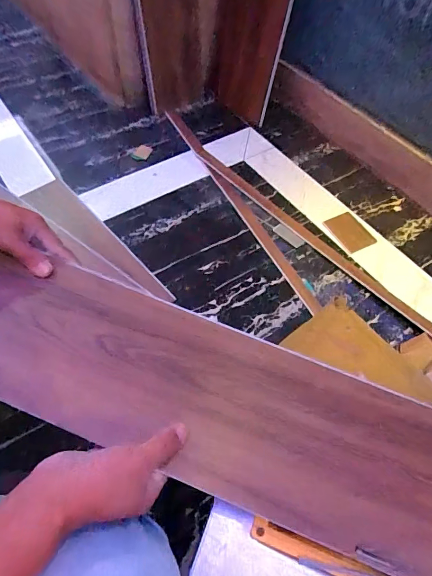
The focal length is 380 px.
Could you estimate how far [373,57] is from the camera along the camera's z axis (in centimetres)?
95.1

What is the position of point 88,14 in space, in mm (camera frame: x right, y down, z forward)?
(-412, -886, 1230)

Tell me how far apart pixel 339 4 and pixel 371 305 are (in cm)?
67.7

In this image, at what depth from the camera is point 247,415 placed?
412 mm

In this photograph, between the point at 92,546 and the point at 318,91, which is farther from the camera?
the point at 318,91

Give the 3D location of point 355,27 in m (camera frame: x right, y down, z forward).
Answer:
(0.331, -0.620, 0.903)

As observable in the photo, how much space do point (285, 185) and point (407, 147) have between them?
31.8 centimetres

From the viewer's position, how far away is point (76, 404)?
1.272ft

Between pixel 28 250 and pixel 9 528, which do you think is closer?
pixel 9 528

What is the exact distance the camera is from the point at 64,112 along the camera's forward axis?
1.171 meters

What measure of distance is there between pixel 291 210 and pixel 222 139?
1.073 ft

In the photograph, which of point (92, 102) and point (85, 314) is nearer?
point (85, 314)

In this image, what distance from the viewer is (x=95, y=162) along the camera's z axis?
107.8 cm

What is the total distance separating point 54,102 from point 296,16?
760 millimetres

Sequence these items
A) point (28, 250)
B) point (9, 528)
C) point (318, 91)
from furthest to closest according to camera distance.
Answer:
point (318, 91) → point (28, 250) → point (9, 528)

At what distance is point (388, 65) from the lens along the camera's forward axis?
93.9cm

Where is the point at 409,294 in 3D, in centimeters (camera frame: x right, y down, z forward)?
(42.0, 1.4, 82.6)

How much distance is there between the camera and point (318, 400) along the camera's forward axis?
0.432m

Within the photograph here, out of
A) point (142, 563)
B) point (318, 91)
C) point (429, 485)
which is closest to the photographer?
point (142, 563)

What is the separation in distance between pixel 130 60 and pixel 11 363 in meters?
1.084

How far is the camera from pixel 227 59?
1093 millimetres

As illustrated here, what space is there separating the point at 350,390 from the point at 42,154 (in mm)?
1096

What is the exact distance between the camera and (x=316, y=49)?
0.986m
